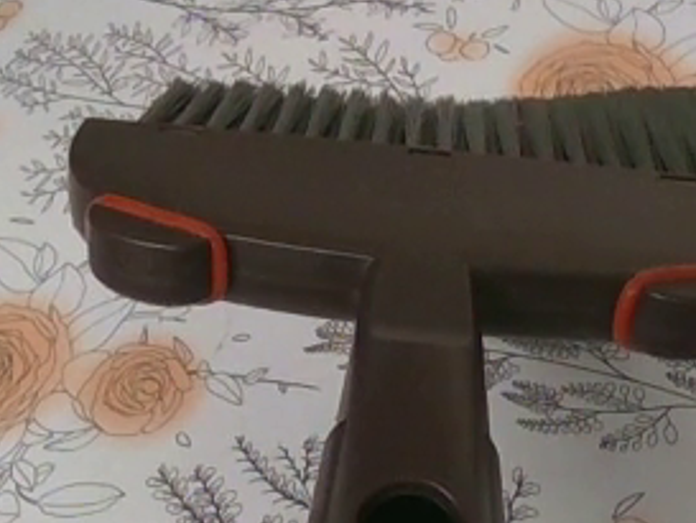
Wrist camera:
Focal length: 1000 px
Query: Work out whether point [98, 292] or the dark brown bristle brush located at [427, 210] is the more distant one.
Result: point [98, 292]
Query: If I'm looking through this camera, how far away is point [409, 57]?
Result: approx. 12 inches
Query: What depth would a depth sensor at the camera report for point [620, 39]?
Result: approx. 11 inches
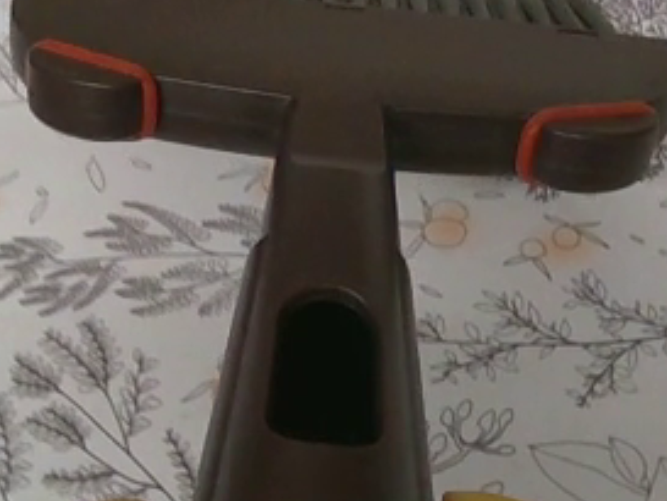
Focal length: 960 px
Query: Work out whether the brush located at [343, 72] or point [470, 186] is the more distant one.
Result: point [470, 186]
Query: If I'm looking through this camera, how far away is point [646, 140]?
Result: approx. 7 inches
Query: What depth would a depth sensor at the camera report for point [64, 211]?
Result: approx. 11 inches
